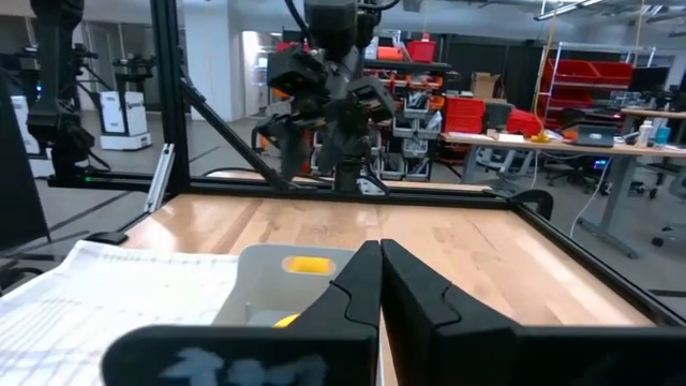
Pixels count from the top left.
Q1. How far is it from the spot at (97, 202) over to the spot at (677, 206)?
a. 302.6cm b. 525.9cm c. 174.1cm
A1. b

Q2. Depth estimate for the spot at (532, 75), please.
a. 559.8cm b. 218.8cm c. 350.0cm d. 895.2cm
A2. c

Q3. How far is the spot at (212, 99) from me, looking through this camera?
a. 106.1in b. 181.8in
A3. b

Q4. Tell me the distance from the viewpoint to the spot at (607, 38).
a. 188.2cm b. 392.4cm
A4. b

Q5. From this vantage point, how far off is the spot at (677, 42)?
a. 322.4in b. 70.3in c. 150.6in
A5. c

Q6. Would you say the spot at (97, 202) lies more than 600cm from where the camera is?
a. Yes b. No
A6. b

